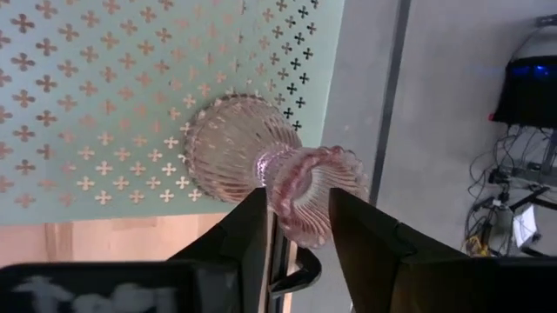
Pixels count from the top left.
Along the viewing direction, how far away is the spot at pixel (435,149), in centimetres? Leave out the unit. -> 182.9
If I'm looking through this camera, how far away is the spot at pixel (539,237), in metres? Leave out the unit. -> 2.413
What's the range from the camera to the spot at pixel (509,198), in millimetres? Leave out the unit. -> 2281
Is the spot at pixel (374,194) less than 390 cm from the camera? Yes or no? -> yes
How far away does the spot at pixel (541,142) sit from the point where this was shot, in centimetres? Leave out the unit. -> 215.7
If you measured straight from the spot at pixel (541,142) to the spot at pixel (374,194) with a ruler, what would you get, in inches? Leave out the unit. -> 62.3
